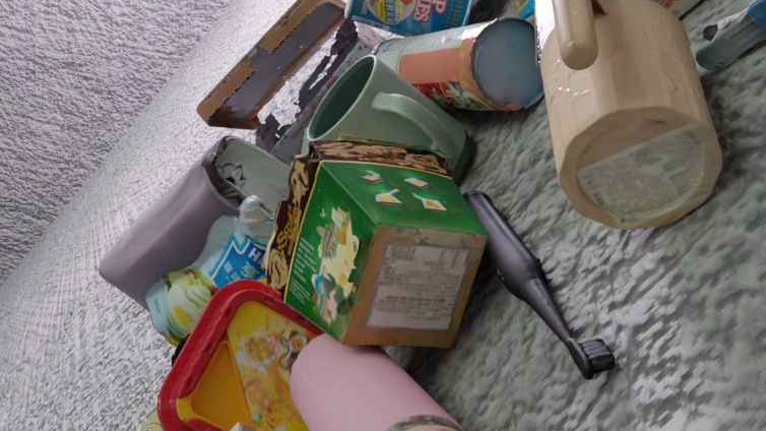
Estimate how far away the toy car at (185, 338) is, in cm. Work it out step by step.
Edges: (169, 362), (267, 285)
True span across the view ≈ 10.2 cm
Span in pixels = √((267 - 169)² + (362 - 285)²) = 125 px
Focal length ≈ 930 px
Depth = focal length · true span / span in pixels = 930 · 10.2 / 125 = 75.9 cm
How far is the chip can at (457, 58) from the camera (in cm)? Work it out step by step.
Edges: (375, 56), (533, 27)
True span across the view ≈ 13.2 cm
Span in pixels = √((533 - 375)² + (56 - 27)²) = 161 px
Depth = focal length · true span / span in pixels = 930 · 13.2 / 161 = 76.2 cm
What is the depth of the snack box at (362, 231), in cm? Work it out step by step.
Edges: (269, 244), (485, 243)
True span across the view ≈ 13.6 cm
Span in pixels = √((485 - 269)² + (244 - 243)²) = 216 px
Depth = focal length · true span / span in pixels = 930 · 13.6 / 216 = 58.6 cm
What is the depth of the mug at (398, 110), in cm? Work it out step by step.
Edges: (308, 123), (473, 153)
True span across the view ≈ 12.7 cm
Span in pixels = √((473 - 308)² + (153 - 123)²) = 168 px
Depth = focal length · true span / span in pixels = 930 · 12.7 / 168 = 70.3 cm
